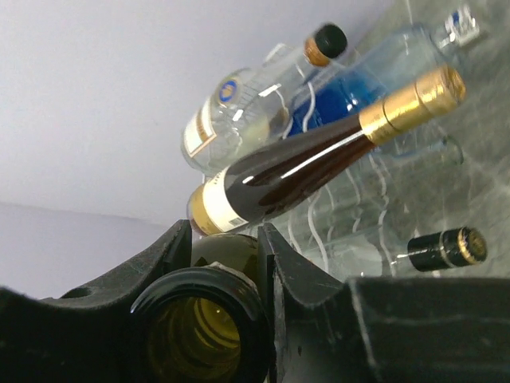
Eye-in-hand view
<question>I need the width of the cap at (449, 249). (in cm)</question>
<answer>2.7 cm wide.</answer>
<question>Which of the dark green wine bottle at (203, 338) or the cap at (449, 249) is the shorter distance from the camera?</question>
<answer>That would be the dark green wine bottle.</answer>
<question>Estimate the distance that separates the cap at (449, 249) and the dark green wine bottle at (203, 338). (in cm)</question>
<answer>Just about 22.9 cm.</answer>
